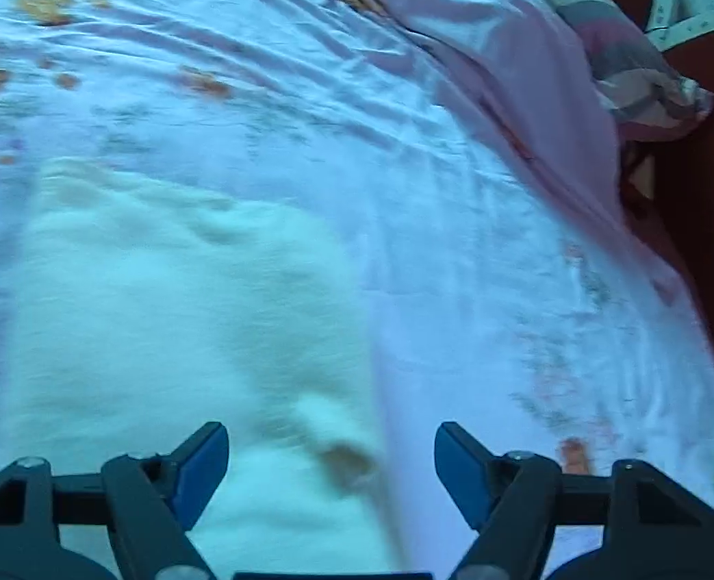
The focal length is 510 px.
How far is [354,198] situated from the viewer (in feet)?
1.392

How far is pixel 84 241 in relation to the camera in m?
0.266

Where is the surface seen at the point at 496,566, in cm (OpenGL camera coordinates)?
(2.0, -3.8, -6.1)

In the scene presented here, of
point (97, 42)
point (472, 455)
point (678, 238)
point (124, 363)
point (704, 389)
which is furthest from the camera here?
point (678, 238)

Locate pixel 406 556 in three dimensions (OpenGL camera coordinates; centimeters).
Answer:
(2.9, -14.7, -25.4)

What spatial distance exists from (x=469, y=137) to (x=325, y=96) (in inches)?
9.29

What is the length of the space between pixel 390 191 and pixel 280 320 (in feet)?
0.683

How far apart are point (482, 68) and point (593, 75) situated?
221 millimetres

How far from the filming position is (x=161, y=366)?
0.247 meters

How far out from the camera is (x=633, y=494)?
7.9 centimetres

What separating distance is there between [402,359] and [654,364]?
45.8cm

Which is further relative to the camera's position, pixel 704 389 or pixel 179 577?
pixel 704 389

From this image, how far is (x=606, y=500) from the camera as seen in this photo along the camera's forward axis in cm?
8.6

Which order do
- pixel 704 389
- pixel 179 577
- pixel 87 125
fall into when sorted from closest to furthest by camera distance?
pixel 179 577
pixel 87 125
pixel 704 389

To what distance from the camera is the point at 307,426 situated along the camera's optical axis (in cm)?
26.4

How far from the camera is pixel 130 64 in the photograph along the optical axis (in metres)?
0.386

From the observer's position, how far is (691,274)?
0.879 meters

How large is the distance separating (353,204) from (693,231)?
0.847 m

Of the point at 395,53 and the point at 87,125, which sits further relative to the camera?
the point at 395,53

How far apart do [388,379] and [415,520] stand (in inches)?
3.68

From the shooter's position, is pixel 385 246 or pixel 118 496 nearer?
pixel 118 496

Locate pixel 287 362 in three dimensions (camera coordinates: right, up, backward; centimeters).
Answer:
(-4.0, -4.1, -28.7)

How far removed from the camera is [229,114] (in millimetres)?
407
